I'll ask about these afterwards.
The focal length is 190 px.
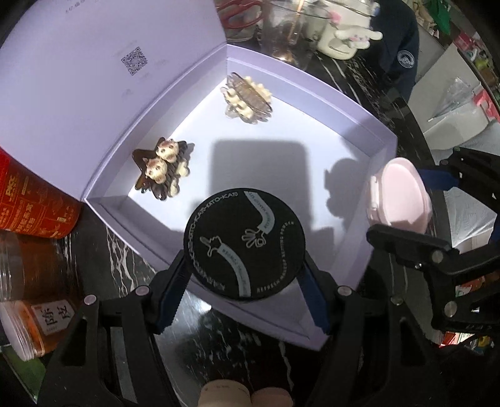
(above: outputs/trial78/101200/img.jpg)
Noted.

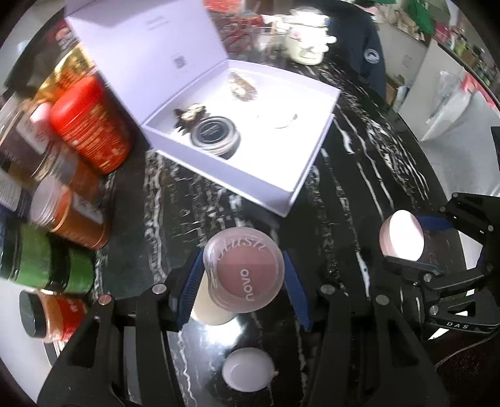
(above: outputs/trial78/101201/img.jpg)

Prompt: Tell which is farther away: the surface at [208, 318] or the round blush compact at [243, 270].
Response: The surface at [208, 318].

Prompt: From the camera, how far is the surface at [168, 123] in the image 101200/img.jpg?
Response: About 0.179 metres.

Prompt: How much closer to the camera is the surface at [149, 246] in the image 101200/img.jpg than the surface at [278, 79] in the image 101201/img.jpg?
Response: 0.158 metres.

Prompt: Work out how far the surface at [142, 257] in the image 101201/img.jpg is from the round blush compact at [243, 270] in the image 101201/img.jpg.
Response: About 0.167 metres.

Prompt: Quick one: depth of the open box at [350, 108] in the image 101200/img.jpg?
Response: About 0.169 metres.

